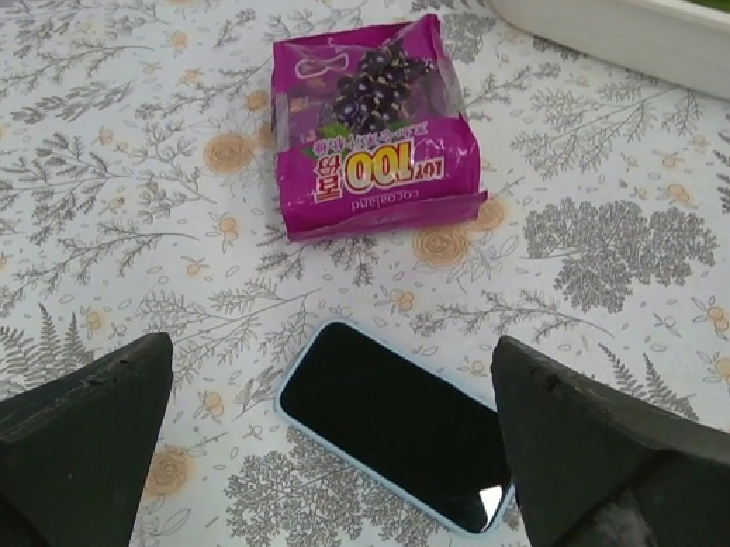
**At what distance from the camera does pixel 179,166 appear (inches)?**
Around 17 in.

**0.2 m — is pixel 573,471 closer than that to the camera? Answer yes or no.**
yes

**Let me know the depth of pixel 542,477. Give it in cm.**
Roughly 11 cm.

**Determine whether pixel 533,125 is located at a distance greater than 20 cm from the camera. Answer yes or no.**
yes

